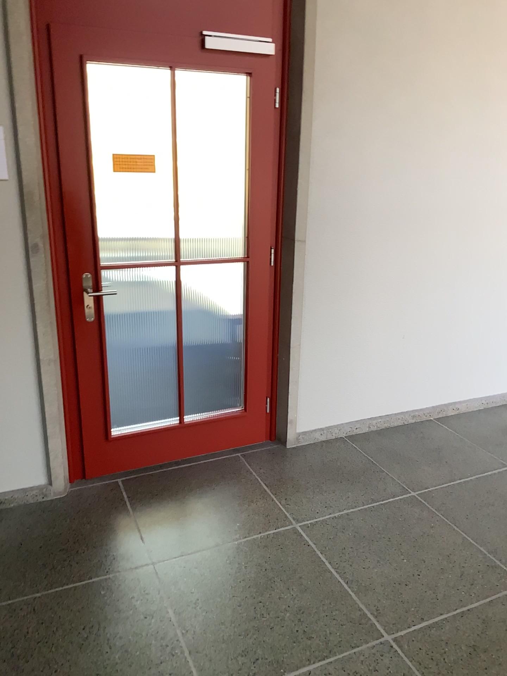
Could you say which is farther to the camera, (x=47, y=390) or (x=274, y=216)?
(x=274, y=216)

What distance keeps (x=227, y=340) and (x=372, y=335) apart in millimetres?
914

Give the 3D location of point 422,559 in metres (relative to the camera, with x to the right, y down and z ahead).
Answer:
(0.72, 0.97, 2.37)

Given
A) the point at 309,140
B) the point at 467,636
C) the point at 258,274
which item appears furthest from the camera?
the point at 258,274

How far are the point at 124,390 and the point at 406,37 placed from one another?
233 cm

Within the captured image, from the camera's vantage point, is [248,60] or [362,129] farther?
[362,129]

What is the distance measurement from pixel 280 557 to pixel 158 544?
1.73 feet

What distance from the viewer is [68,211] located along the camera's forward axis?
8.28 feet

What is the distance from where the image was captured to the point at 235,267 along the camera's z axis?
292cm

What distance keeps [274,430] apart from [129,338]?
1.05 meters

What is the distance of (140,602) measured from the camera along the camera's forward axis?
2.11m

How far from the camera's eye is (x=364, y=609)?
2.10 metres

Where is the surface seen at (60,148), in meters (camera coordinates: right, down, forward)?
(-0.83, -0.79, 2.44)

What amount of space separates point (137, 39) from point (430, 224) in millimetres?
1878

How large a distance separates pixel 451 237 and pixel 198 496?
2104 mm

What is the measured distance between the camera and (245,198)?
2.85 metres

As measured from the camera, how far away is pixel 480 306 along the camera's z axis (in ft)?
11.9

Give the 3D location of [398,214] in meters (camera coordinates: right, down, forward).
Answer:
(0.83, -0.66, 3.19)

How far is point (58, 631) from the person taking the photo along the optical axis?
6.50 feet

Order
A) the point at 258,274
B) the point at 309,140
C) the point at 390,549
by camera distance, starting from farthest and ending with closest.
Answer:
1. the point at 258,274
2. the point at 309,140
3. the point at 390,549

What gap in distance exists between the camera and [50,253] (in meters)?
2.53

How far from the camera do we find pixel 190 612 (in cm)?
207

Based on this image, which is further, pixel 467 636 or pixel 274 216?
pixel 274 216
